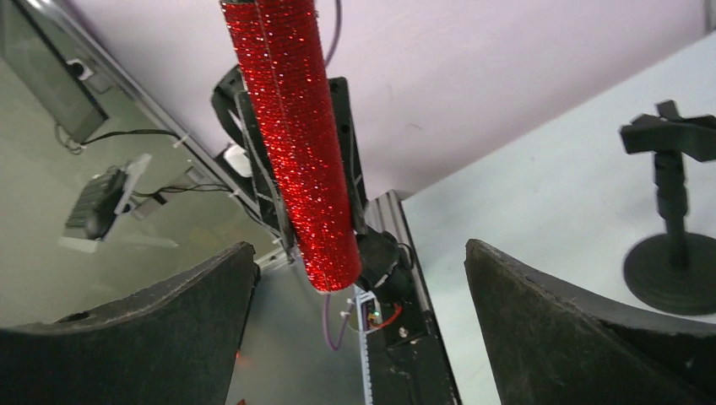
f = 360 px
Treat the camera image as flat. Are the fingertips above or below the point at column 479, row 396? above
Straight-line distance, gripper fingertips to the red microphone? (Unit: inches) 3.8 inches
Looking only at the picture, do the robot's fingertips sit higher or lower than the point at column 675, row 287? higher
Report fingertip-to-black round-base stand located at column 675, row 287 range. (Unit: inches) 17.3 inches
